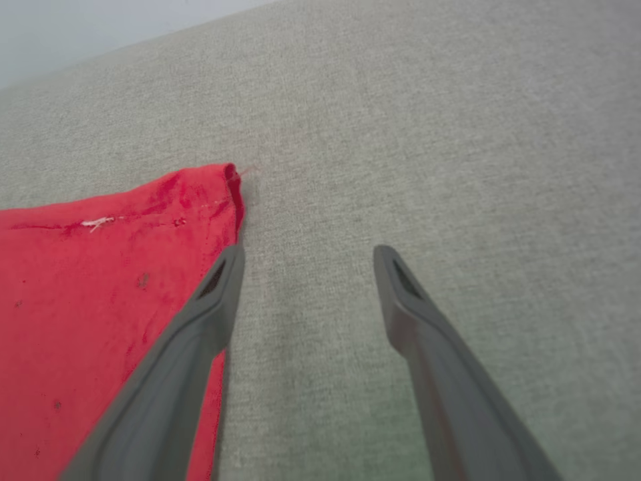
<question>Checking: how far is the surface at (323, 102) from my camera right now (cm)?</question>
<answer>18.9 centimetres</answer>
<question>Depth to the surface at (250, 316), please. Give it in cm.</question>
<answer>13.4 centimetres</answer>
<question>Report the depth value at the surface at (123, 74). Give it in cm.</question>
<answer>26.1 centimetres</answer>
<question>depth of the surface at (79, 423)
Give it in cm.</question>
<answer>12.1 centimetres</answer>
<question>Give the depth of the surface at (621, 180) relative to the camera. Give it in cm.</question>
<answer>14.0 centimetres</answer>
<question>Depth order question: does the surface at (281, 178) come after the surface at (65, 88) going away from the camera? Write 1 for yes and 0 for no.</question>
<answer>0</answer>
